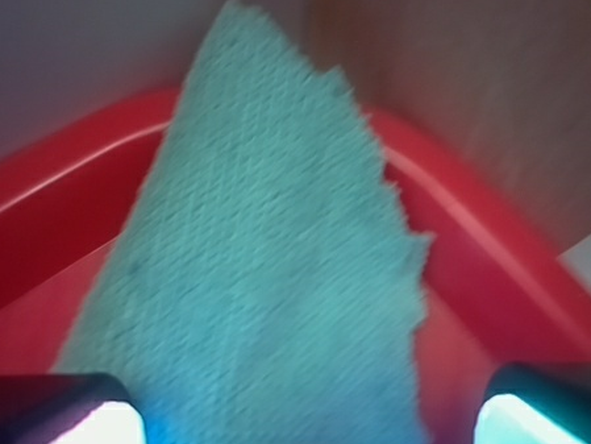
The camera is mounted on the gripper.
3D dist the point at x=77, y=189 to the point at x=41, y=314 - 2.8 cm
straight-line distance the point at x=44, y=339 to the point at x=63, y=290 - 1.1 cm
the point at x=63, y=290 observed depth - 9.0 cm
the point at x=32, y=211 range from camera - 8.1 cm
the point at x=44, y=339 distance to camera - 8.6 cm
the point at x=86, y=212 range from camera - 8.9 cm
